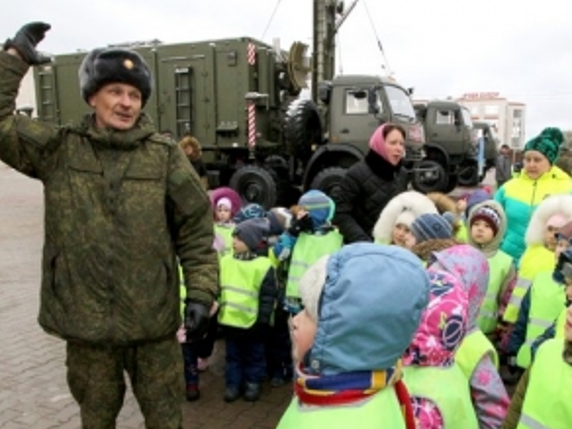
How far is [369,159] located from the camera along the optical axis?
15.5 ft

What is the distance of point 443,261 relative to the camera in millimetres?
2849

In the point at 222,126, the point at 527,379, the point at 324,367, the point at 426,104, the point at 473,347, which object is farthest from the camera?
the point at 426,104

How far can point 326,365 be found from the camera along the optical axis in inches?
59.8

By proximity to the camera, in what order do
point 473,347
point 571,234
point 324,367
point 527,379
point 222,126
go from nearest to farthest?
1. point 324,367
2. point 527,379
3. point 473,347
4. point 571,234
5. point 222,126

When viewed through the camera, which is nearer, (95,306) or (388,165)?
(95,306)

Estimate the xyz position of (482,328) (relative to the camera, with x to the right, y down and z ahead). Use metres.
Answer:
(1.41, 0.81, 4.34)

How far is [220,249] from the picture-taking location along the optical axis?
199 inches

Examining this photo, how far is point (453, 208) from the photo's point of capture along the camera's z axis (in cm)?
504

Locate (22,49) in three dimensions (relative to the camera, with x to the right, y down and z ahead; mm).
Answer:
(-1039, -647, 2705)

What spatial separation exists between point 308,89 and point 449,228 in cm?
1248

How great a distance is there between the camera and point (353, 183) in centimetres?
465

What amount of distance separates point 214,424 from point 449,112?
15.5 meters

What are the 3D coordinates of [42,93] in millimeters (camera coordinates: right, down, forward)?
(-6071, -3000, 16917)

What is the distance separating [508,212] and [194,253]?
10.1 ft

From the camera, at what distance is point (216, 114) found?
14053mm

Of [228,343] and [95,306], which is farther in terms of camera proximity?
[228,343]

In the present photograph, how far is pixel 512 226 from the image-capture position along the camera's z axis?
5005 millimetres

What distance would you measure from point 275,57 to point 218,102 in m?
1.62

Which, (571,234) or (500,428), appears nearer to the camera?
(500,428)

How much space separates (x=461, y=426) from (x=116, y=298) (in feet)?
4.98

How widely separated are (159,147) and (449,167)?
51.9ft

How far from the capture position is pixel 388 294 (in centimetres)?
150
